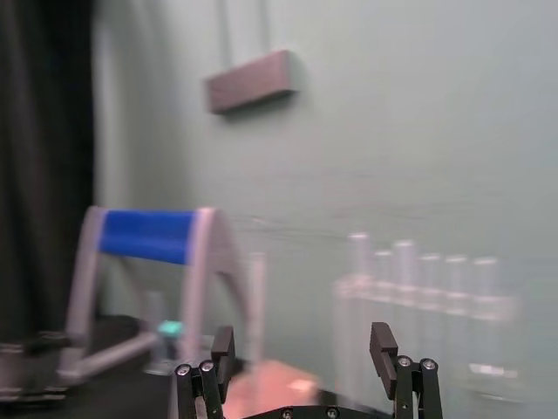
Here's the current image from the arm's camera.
- Which one is closer up, pixel (254, 139) or pixel (134, 164)?
- pixel (254, 139)
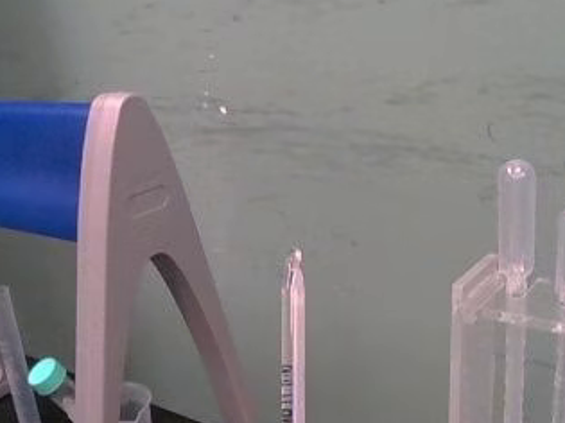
- Which one is closer up, pixel (196, 110) or pixel (36, 353)?
- pixel (196, 110)
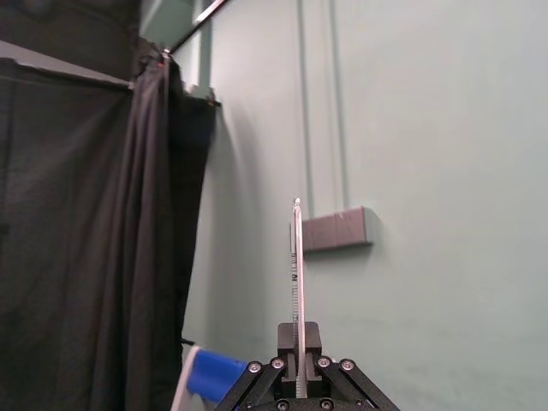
- Which one is closer up, pixel (348, 152) or pixel (474, 164)?
- pixel (474, 164)
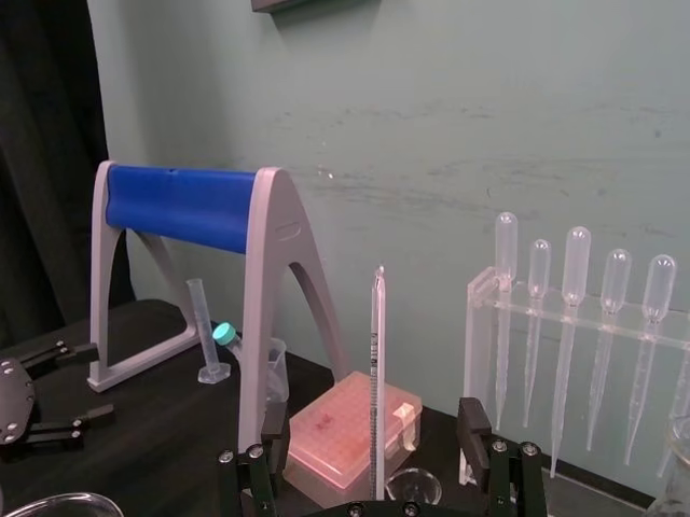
- Which one is closer up, pixel (171, 200) or pixel (28, 99)?
- pixel (171, 200)
